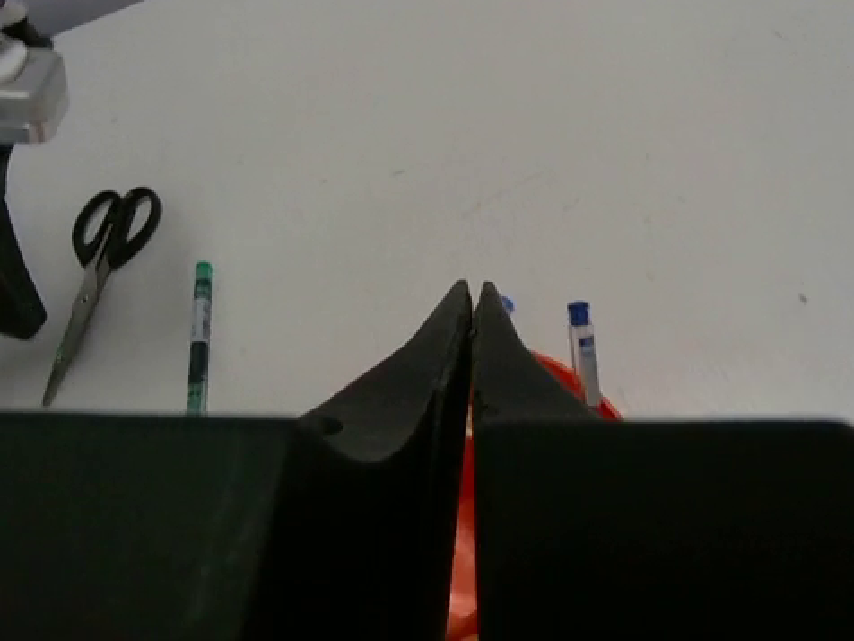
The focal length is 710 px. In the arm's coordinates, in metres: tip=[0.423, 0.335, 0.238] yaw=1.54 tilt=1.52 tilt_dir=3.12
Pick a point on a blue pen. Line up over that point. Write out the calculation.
Blue pen: at (583, 358)
Spot straight below the gripper: (583, 533)
Offset right in the image ≈ 0.015 m
Offset up in the image ≈ 0.034 m
Image right, in the arm's axes = (cos(yaw), sin(yaw)) = (cos(1.54), sin(1.54)) = (0.031, 1.000)
Image up, in the arm's axes = (-sin(yaw), cos(yaw)) = (-1.000, 0.031)
Move = offset right · image right + offset up · image up = 0.015 · (0.031, 1.000) + 0.034 · (-1.000, 0.031) = (-0.034, 0.016) m
New position = tip + move = (0.423, 0.335) + (-0.034, 0.016) = (0.389, 0.351) m
Length of the move = √((-0.034)² + 0.016²) = 0.038 m
Lined up before the move (within 0.02 m)? 0.038 ≥ 0.02, so no
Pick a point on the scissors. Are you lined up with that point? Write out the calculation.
Scissors: at (101, 254)
Spot straight below the gripper: (583, 533)
Offset right in the image ≈ -0.319 m
Offset up in the image ≈ 0.187 m
Image right, in the arm's axes = (cos(yaw), sin(yaw)) = (cos(1.54), sin(1.54)) = (0.031, 1.000)
Image up, in the arm's axes = (-sin(yaw), cos(yaw)) = (-1.000, 0.031)
Move = offset right · image right + offset up · image up = -0.319 · (0.031, 1.000) + 0.187 · (-1.000, 0.031) = (-0.197, -0.313) m
New position = tip + move = (0.423, 0.335) + (-0.197, -0.313) = (0.226, 0.022) m
Length of the move = √((-0.197)² + (-0.313)²) = 0.370 m
Lined up (within 0.02 m)? 0.370 ≥ 0.02, so no
